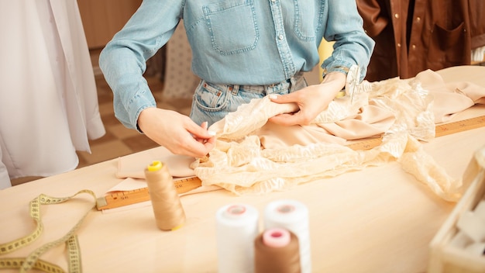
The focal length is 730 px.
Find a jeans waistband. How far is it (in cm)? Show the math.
Location: (263, 88)
Opposite edges: (202, 81), (302, 77)
Span in pixels = √((302 - 202)² + (81 - 77)²) = 100 px
True span ≈ 27.6 cm
Distance from the camera = focal length · true span / span in pixels = 730 · 27.6 / 100 = 201.5 cm
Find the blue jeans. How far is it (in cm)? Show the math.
Location: (235, 96)
Opposite edges: (193, 107), (304, 81)
Span in pixels = √((304 - 193)² + (107 - 81)²) = 114 px
True span ≈ 31.6 cm
Distance from the camera = focal length · true span / span in pixels = 730 · 31.6 / 114 = 202.4 cm
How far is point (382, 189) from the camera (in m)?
1.653
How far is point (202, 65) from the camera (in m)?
1.990
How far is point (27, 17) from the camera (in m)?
2.422
